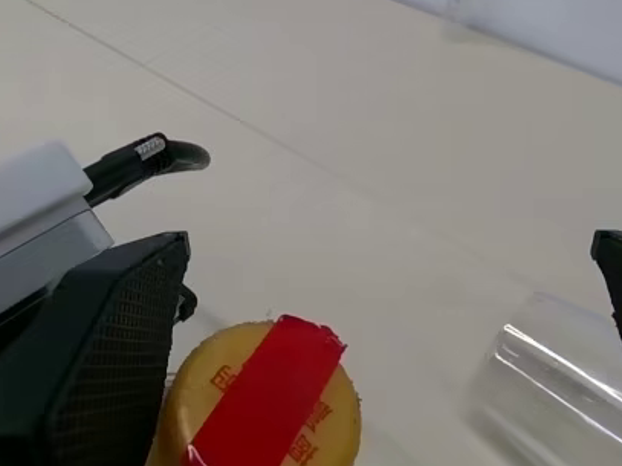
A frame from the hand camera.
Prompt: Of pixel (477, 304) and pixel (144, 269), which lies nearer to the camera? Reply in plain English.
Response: Pixel (144, 269) is nearer the lens.

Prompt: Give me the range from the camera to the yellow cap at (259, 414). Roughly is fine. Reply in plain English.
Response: 8 cm, roughly.

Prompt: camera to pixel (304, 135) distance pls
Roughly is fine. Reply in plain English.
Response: The depth is 44 cm.

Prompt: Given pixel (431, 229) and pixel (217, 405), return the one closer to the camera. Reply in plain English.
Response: Pixel (217, 405).

